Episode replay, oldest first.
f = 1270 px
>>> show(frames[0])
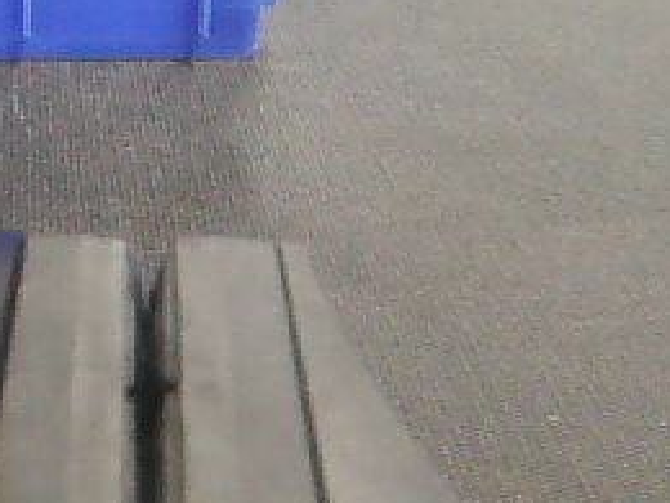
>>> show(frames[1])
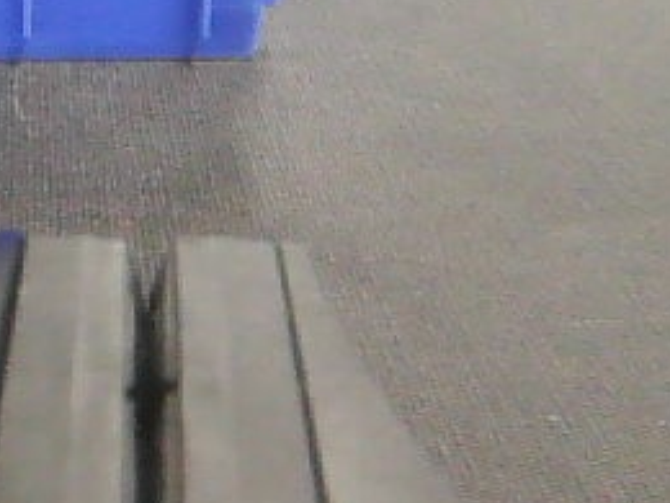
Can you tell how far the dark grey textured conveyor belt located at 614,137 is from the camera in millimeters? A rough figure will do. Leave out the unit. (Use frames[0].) 475
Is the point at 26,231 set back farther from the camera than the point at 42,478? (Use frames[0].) Yes.
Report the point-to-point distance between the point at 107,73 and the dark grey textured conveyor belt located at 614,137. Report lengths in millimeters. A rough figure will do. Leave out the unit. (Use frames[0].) 183
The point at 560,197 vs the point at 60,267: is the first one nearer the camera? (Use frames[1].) No.
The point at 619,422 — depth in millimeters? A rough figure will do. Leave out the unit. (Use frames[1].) 341
